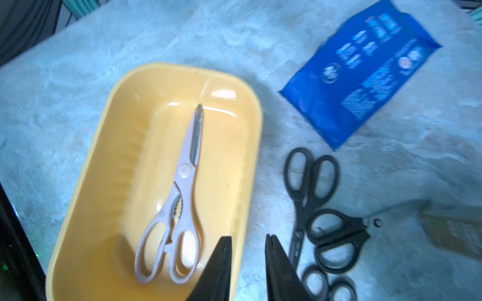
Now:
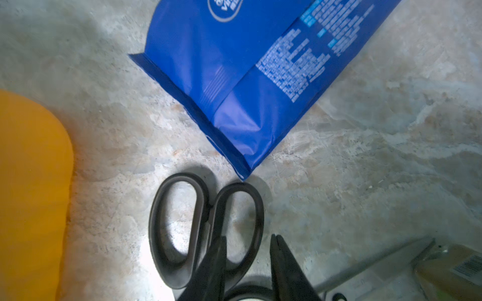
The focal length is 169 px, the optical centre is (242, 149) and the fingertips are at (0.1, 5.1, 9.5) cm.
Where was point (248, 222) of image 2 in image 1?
[328, 178]
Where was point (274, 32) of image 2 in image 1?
[349, 89]
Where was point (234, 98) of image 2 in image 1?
[329, 116]
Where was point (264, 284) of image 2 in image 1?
[336, 209]
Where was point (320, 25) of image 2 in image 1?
[372, 88]
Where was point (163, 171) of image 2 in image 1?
[286, 147]
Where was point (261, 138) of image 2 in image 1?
[341, 134]
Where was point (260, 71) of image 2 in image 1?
[343, 105]
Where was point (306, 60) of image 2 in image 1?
[365, 102]
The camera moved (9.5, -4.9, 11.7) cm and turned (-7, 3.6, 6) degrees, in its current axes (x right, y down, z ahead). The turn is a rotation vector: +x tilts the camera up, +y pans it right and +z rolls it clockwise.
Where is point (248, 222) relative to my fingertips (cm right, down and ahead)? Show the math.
In image 1: (328, 178)
Lens distortion: small
Corrected for the turn = (328, 178) rotated by (7, -3.6, -6) degrees = (316, 148)
Parallax in y = 148 − 222 = -74 px
Pixels from centre = 148 − 149 = -1 px
Depth = (focal length × move down − pixels from centre × move ahead) ÷ parallax = (169 × (-4.9) − (-1) × 11.7) ÷ (-74) = (-828.1 − (-11.7)) ÷ (-74) = -816.4 ÷ (-74) = 11.0 cm
Right of the camera ≈ 0.4 cm
Down from the camera ≈ 4.5 cm
From the fingertips = (right, down, depth) − fingertips = (0.4, 4.5, 11.0) − (0.1, 5.1, 9.5) = (0.3, -0.6, 1.5) cm
Between the fingers? no
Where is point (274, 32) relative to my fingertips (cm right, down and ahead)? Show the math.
In image 1: (349, 89)
Lens distortion: small
Corrected for the turn = (349, 89) rotated by (7, -3.6, -6) degrees = (332, 57)
Parallax in x = 332 − 274 = 58 px
Pixels from centre = 332 − 242 = 90 px
Depth = (focal length × move right − pixels from centre × move ahead) ÷ parallax = (169 × 9.5 − 90 × 11.7) ÷ 58 = (1605.5 − 1053) ÷ 58 = 552.5 ÷ 58 = 9.5 cm
Right of the camera ≈ 1.8 cm
Down from the camera ≈ -6.1 cm
From the fingertips = (right, down, depth) − fingertips = (1.8, -6.1, 9.5) − (0.1, 5.1, 9.5) = (1.7, -11.2, 0.0) cm
Between the fingers? no
